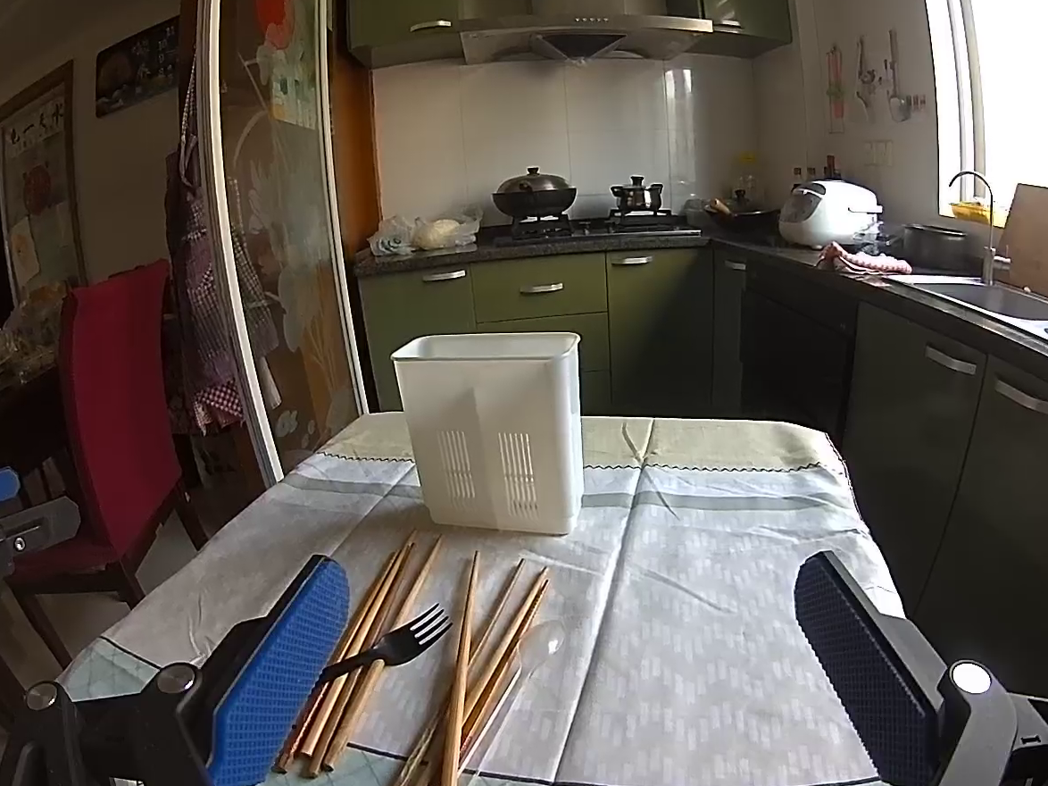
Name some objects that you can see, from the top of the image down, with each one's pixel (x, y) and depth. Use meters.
- white rice cooker: [816, 214]; 1.435 m
- white plastic container: [494, 422]; 0.415 m
- red chair: [127, 469]; 0.920 m
- black fork: [402, 645]; 0.331 m
- wooden chopstick: [331, 699]; 0.287 m
- wooden chopstick: [327, 754]; 0.249 m

